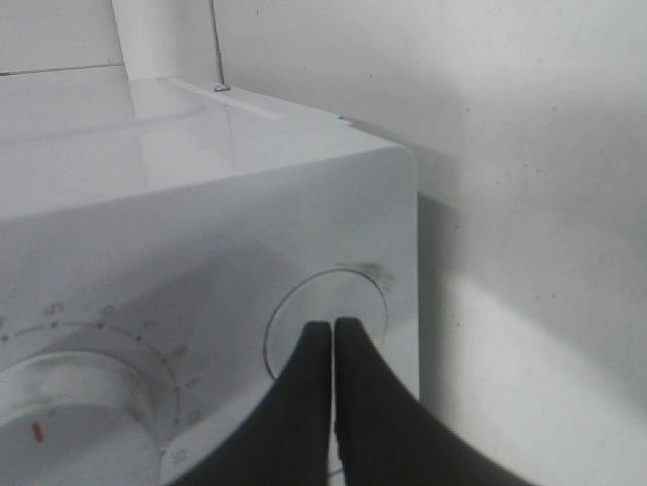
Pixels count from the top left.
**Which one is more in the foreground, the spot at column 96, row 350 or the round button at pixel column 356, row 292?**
The spot at column 96, row 350.

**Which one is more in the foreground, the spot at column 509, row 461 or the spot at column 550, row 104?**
The spot at column 550, row 104.

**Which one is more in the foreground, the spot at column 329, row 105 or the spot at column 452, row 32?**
The spot at column 452, row 32.

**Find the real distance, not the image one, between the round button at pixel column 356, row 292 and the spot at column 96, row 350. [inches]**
2.4 inches.

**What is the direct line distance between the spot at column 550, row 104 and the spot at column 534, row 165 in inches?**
0.6 inches.

